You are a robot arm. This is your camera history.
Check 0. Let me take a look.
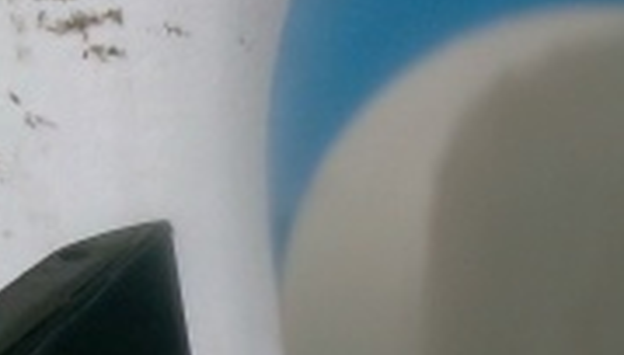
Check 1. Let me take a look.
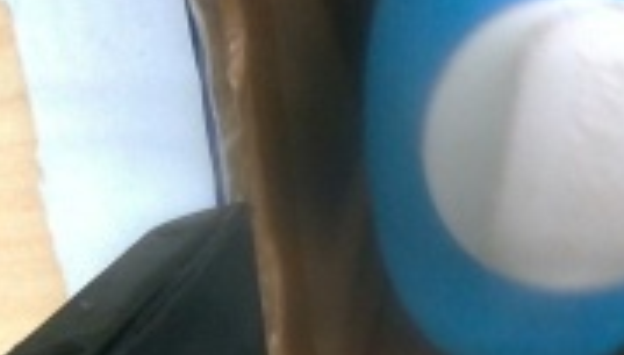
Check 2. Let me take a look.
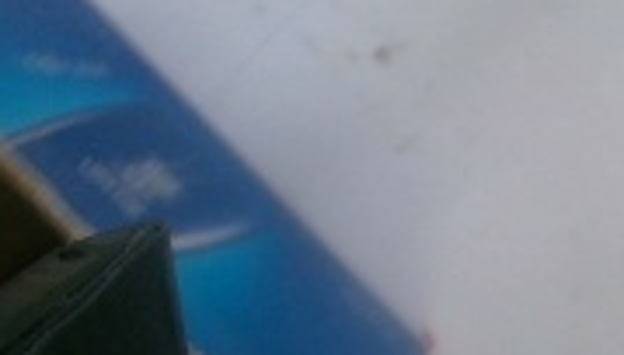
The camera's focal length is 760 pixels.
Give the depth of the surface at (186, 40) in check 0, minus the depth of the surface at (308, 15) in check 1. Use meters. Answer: 0.118 meters.
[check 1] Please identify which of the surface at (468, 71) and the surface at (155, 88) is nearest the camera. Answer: The surface at (468, 71).
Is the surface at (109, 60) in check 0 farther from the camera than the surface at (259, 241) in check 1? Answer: Yes.
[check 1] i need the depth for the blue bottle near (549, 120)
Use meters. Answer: 0.093 meters.
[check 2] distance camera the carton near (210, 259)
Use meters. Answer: 0.255 meters.
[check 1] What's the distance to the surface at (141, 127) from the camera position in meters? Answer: 0.303 meters.
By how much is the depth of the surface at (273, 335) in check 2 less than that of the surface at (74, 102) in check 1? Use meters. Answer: 0.060 meters.
